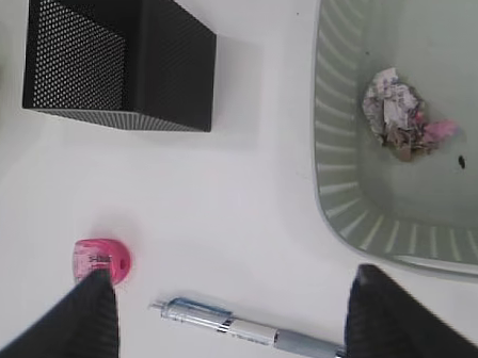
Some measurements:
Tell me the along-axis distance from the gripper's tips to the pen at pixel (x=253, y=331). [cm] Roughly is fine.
18
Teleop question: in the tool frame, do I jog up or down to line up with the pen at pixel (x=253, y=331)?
down
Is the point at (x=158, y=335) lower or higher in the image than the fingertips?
lower
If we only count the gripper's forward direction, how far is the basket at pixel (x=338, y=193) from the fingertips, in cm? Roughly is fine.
16
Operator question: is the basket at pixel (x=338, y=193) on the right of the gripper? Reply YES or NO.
YES
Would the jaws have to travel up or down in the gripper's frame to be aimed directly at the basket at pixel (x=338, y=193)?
down
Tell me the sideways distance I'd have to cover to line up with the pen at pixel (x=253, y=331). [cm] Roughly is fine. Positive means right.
+2
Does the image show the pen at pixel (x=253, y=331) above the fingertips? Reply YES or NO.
NO
